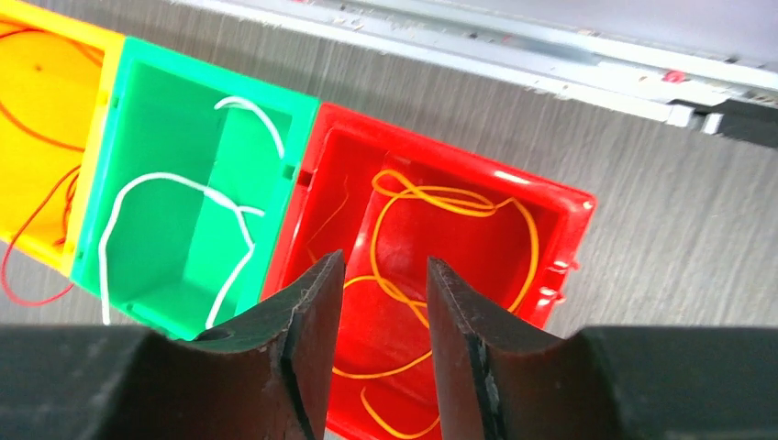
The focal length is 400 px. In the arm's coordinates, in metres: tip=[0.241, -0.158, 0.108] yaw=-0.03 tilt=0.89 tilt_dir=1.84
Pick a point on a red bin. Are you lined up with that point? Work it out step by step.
Red bin: at (476, 234)
Spot straight below the gripper: (440, 243)
Offset right in the picture: about 0.021 m
Offset up in the picture: about 0.006 m
Picture right, in the arm's axes = (cos(yaw), sin(yaw)) = (cos(-0.03), sin(-0.03)) = (1.000, -0.030)
Picture up, in the arm's axes = (-sin(yaw), cos(yaw)) = (0.030, 1.000)
Move = offset right * picture right + offset up * picture up = 0.021 * (1.000, -0.030) + 0.006 * (0.030, 1.000) = (0.021, 0.005) m
Target = tip + move = (0.241, -0.158) + (0.021, 0.005) = (0.262, -0.153) m
Length of the move = sqrt(0.021^2 + 0.005^2) = 0.022 m
Lined up (within 0.02 m)? 0.022 >= 0.02, so no
